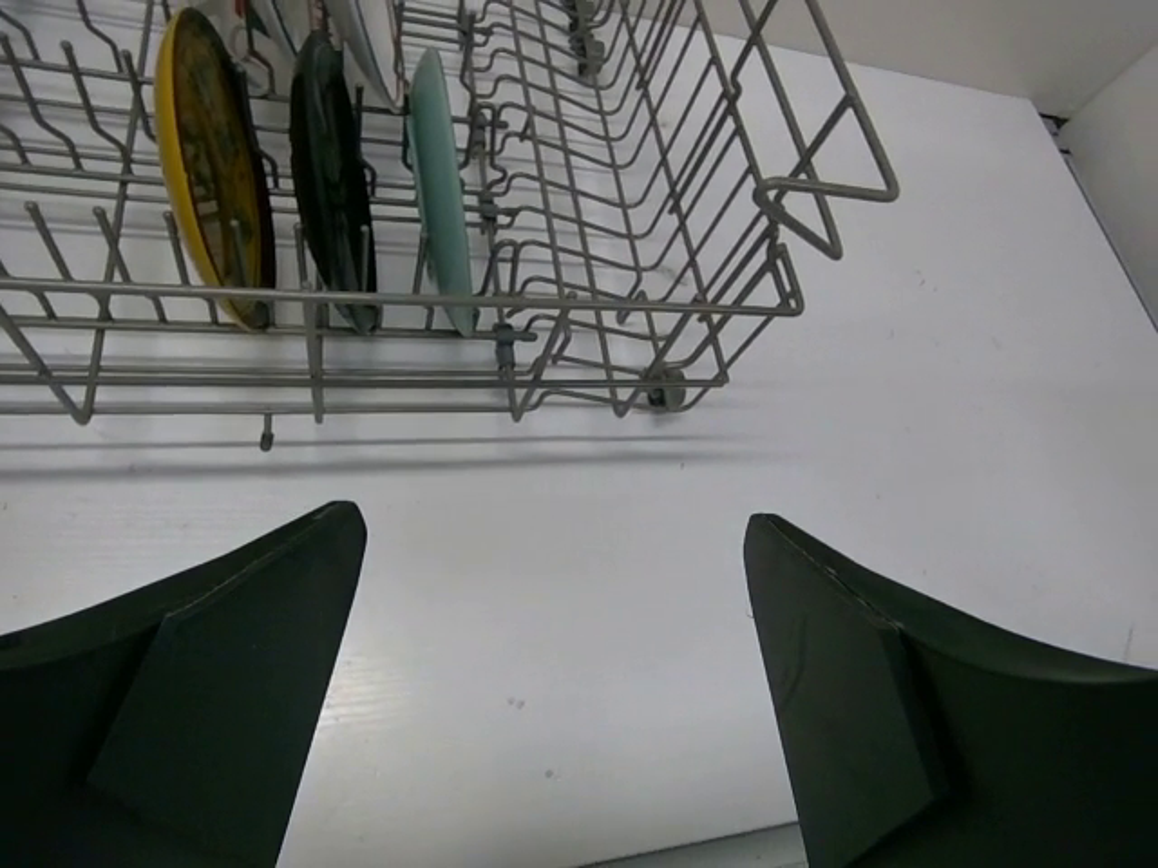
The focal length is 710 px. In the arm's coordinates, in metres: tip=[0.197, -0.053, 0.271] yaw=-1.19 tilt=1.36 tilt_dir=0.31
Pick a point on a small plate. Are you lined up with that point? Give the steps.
Small plate: pixel (332, 194)
Spot straight below the gripper: (418, 685)
Error right in the image ~ -0.075 m
Error up in the image ~ 0.201 m
Image right, in the arm's axes = (cos(yaw), sin(yaw)) = (cos(-1.19), sin(-1.19)) = (0.372, -0.928)
Image up, in the arm's axes = (-sin(yaw), cos(yaw)) = (0.928, 0.372)
Move = error right * image right + error up * image up = -0.075 * (0.372, -0.928) + 0.201 * (0.928, 0.372) = (0.159, 0.144) m
Target = tip + move = (0.197, -0.053) + (0.159, 0.144) = (0.356, 0.091) m
Distance to move = sqrt(0.159**2 + 0.144**2) = 0.215 m
Lined up (within 0.02 m)? 0.215 >= 0.02, so no
